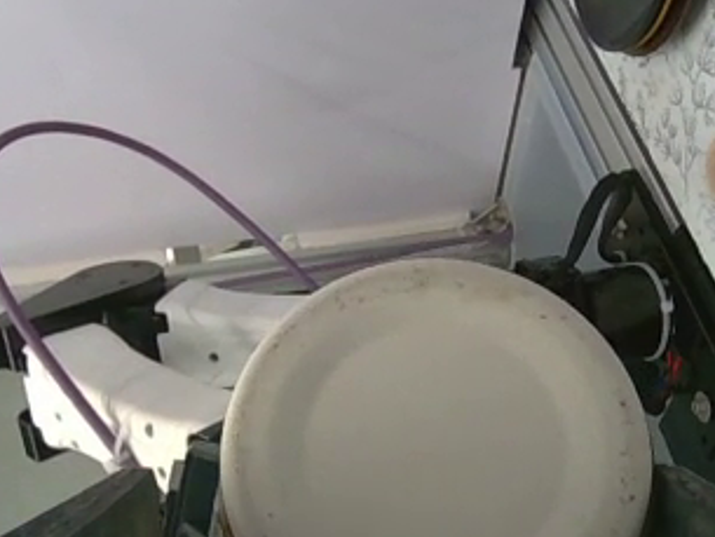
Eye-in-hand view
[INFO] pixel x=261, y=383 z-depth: 14 cm
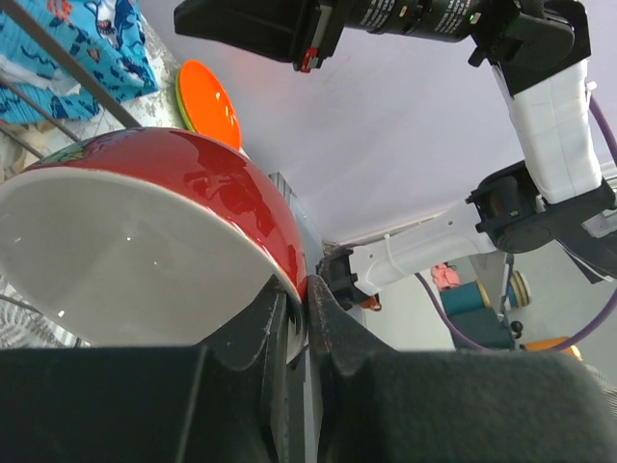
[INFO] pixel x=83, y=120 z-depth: 35 cm
